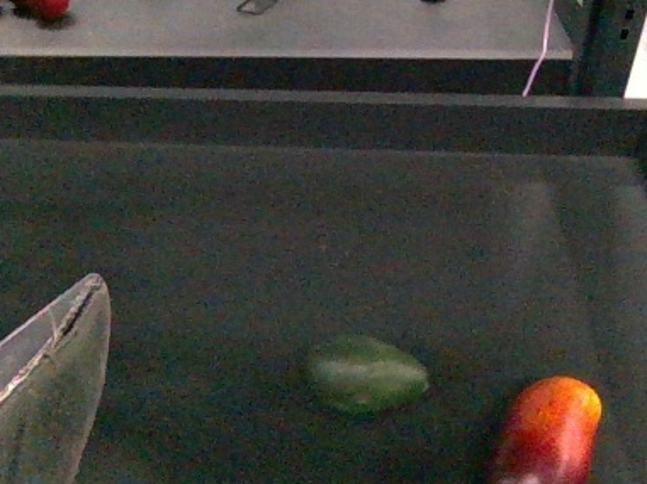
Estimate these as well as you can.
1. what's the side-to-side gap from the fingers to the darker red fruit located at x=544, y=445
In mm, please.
Right by 137 mm.
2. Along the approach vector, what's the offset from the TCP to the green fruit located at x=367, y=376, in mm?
285 mm.
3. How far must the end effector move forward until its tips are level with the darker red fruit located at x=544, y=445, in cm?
22.2 cm.
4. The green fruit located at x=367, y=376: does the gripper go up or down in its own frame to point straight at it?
Down.
